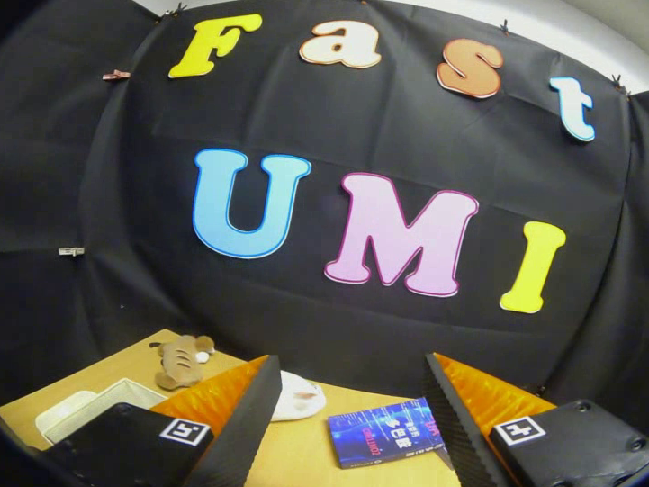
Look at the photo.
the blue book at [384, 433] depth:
46.8 centimeters
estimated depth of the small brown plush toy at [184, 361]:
63.1 centimeters
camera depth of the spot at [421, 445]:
41.4 centimeters
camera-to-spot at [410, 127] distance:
69.5 centimeters
